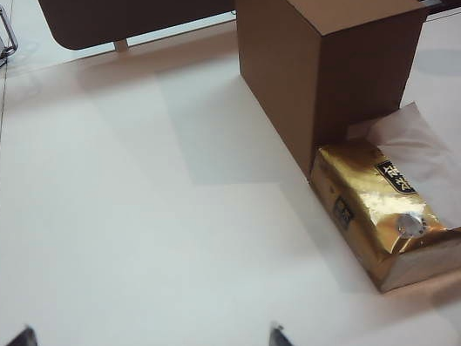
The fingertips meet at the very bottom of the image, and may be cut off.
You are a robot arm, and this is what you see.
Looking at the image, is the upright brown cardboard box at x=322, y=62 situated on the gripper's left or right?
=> right
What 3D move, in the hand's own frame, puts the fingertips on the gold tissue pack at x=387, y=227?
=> right 6.5 inches, then down 4.2 inches, then forward 7.9 inches
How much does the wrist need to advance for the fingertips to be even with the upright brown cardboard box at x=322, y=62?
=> 10.7 inches
